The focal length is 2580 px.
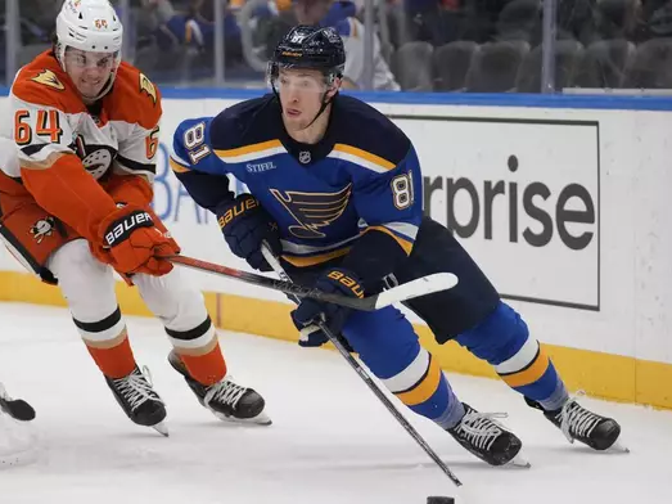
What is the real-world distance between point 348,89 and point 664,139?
224cm

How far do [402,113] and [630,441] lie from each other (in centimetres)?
228

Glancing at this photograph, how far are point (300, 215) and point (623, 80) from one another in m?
1.90

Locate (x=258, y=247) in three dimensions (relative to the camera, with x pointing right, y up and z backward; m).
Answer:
(-0.18, 0.01, -5.99)

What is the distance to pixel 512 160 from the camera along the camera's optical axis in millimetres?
7883

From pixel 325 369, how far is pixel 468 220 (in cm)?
72

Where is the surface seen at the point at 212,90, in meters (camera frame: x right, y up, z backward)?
(-0.47, 0.61, -9.82)

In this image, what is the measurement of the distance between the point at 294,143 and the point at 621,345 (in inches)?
76.2

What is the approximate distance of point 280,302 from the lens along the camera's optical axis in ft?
30.6

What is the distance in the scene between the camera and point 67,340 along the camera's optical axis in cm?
953

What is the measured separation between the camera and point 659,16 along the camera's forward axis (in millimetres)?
7425

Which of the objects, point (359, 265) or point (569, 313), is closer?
point (359, 265)

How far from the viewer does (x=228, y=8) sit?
997 cm

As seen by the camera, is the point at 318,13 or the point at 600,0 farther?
the point at 318,13

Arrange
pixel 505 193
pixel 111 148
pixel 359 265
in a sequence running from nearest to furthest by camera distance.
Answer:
1. pixel 359 265
2. pixel 111 148
3. pixel 505 193

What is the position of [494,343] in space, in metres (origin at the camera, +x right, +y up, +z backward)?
(0.37, -0.22, -6.06)

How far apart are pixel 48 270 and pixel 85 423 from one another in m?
0.66

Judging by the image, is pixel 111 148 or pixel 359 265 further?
pixel 111 148

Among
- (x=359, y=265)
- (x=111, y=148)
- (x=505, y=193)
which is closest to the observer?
(x=359, y=265)

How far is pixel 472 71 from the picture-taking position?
8298mm

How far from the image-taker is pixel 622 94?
7.52m

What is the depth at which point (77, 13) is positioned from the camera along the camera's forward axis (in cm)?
633

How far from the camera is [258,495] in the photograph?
575cm
